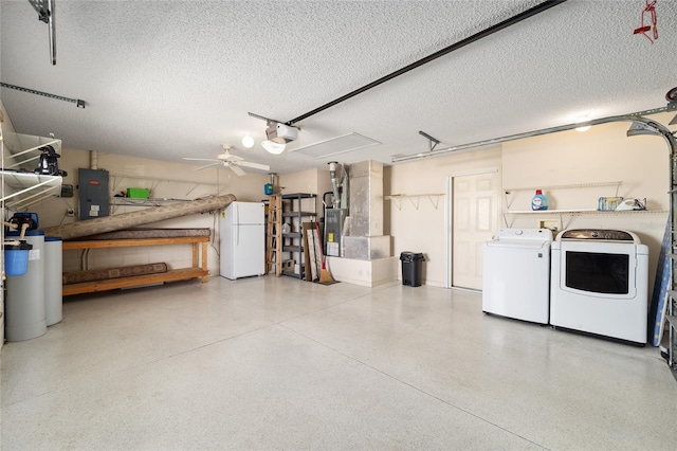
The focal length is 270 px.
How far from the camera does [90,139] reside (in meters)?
4.16

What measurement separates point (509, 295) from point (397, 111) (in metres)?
2.75

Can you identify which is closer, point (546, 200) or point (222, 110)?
point (222, 110)

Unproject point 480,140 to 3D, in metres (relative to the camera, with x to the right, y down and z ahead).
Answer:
(2.22, -1.33, 4.18)

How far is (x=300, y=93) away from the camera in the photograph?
8.66 ft

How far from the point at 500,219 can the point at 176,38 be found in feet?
15.1

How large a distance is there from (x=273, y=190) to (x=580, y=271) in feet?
20.7

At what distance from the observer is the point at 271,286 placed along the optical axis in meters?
5.46

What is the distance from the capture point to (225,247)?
20.4 feet

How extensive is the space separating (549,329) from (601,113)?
261 centimetres

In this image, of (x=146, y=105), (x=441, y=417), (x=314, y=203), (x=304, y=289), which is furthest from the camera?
(x=314, y=203)

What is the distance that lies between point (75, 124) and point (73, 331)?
8.55 ft

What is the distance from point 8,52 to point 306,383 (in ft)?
10.8

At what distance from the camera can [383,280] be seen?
5656mm

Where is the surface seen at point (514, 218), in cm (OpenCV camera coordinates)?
(270, -11, 412)

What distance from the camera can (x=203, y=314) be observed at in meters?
3.69

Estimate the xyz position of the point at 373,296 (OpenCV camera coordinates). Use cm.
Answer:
(61, 123, 462)

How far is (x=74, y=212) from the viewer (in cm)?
479

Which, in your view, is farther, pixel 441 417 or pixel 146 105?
pixel 146 105

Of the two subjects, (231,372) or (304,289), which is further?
(304,289)

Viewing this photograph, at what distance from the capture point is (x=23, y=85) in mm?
2441

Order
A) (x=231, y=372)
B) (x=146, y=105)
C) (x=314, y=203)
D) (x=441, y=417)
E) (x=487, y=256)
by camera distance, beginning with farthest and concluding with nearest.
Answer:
(x=314, y=203) > (x=487, y=256) > (x=146, y=105) > (x=231, y=372) > (x=441, y=417)

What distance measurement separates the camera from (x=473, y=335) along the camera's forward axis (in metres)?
3.06
